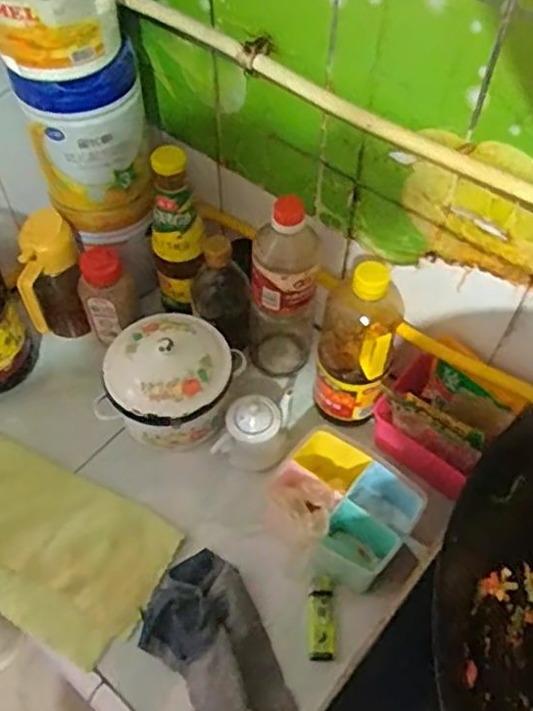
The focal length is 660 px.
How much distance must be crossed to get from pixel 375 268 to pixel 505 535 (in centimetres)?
33.3

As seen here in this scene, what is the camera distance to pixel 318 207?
77.0 centimetres

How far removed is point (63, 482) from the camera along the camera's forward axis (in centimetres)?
77.0

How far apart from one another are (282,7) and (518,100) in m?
0.245

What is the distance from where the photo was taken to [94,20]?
2.083 feet

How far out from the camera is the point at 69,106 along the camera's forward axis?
0.702 m

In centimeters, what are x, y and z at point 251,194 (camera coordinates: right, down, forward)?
(-2.2, -23.2, 95.0)

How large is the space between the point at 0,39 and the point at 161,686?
0.659m

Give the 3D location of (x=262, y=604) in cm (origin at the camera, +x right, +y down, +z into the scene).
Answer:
(-0.5, 26.1, 69.9)

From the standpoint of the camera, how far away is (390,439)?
0.768 metres

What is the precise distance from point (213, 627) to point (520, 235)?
19.02 inches

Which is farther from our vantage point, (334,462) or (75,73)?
(334,462)

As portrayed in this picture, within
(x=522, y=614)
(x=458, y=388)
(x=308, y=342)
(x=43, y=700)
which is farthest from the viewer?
(x=43, y=700)

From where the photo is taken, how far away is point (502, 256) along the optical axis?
62.6 cm

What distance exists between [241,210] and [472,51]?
49.7cm

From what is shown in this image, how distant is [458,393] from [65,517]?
46.5 centimetres

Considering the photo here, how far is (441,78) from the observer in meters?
0.550

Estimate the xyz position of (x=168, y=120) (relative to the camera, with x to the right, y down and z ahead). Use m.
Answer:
(-0.122, -0.291, 0.818)

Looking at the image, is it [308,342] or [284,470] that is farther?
[308,342]

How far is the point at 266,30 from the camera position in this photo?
65.0 cm

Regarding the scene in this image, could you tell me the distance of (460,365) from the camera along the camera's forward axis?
0.741 metres

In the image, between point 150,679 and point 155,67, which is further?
point 155,67

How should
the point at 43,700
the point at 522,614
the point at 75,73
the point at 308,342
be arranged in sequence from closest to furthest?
the point at 522,614 → the point at 75,73 → the point at 308,342 → the point at 43,700
